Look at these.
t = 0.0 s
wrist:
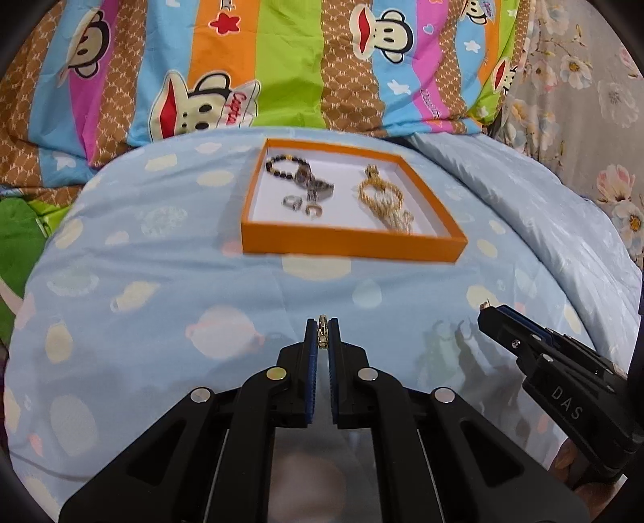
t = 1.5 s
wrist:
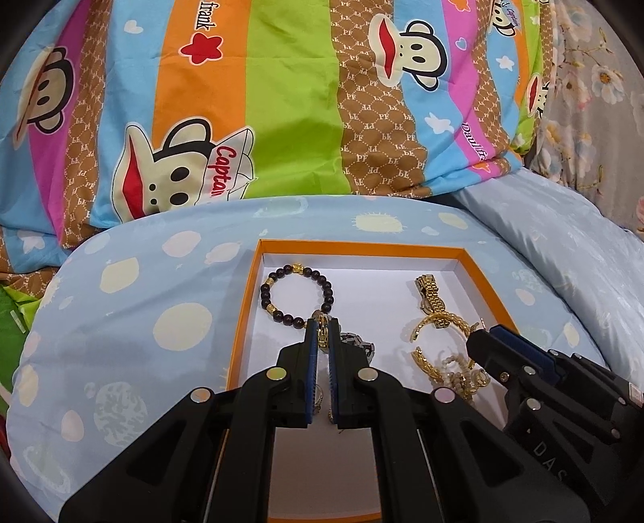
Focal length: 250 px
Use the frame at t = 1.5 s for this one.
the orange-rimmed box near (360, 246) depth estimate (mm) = 223
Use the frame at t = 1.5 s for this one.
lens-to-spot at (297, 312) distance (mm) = 191
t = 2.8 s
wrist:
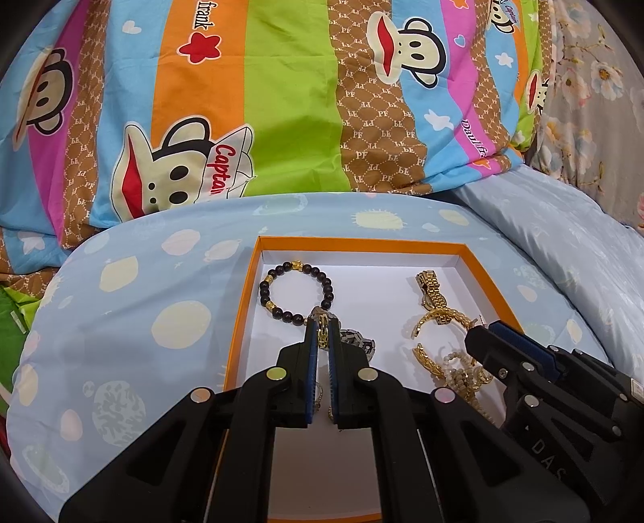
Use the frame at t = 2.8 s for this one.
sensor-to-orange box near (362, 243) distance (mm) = 222
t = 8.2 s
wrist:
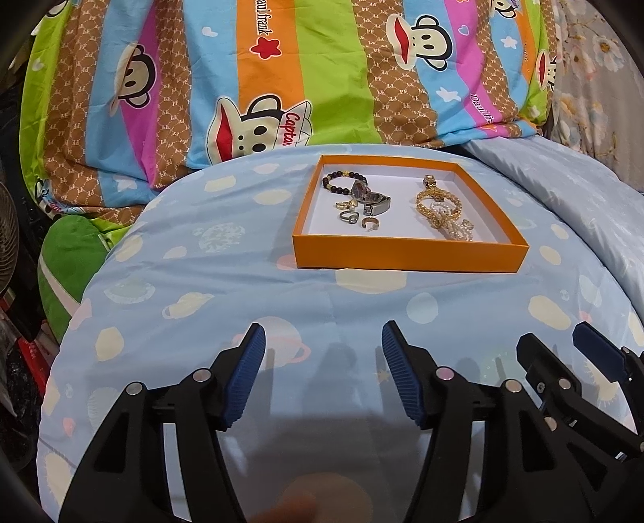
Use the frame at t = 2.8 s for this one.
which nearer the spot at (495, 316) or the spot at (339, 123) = spot at (495, 316)
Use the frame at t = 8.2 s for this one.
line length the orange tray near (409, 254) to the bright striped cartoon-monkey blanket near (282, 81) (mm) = 449
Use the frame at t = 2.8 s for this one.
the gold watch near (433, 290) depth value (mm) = 205
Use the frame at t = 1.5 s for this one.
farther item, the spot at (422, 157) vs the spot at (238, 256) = spot at (422, 157)
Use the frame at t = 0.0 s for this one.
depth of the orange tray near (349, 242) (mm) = 198
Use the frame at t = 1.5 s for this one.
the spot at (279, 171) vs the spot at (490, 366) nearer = spot at (490, 366)
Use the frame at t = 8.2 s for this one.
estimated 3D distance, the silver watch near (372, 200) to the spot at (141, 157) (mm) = 524
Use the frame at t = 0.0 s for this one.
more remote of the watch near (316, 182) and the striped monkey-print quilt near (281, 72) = striped monkey-print quilt
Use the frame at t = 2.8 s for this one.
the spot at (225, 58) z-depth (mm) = 257
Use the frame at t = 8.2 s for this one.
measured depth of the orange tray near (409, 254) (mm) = 184
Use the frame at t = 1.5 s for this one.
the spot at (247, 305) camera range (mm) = 165
